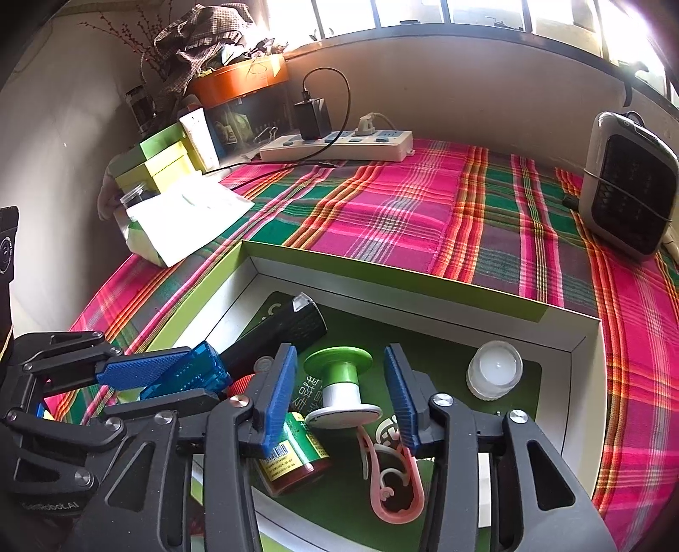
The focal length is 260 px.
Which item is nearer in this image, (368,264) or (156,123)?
(368,264)

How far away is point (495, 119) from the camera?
31.1cm

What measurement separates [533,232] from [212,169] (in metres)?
0.578

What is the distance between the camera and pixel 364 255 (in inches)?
7.94

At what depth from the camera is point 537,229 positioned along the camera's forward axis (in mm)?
186

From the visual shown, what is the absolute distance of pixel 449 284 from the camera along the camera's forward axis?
4.93 inches

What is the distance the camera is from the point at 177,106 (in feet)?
1.385

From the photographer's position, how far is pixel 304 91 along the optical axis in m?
0.335

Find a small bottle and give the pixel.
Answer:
(297,454)

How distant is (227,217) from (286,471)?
10.77 inches

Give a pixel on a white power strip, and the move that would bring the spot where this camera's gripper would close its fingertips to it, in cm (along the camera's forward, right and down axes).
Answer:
(340,145), offset (21.0, 0.2, -23.8)

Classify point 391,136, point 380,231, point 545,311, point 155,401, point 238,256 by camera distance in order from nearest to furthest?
point 155,401, point 545,311, point 238,256, point 380,231, point 391,136

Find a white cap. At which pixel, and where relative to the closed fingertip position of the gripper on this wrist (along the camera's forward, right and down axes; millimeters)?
[495,370], offset (-26, 73, 4)

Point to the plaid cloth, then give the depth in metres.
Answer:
(403,204), 0.236 metres

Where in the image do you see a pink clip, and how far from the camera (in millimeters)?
[395,484], 83 millimeters

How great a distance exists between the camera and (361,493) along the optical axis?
0.093 metres

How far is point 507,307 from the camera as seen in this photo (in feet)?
0.375

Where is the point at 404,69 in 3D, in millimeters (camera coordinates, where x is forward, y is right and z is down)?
(344, 122, -394)

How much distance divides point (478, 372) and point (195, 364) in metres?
0.136

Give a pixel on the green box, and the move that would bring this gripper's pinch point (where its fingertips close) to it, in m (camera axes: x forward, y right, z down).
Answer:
(382, 274), offset (0.014, 0.024, -0.042)

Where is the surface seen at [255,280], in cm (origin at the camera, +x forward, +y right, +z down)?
(20.3, -6.6, -0.3)

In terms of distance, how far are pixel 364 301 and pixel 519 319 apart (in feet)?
0.312

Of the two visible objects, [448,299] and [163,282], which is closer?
[448,299]
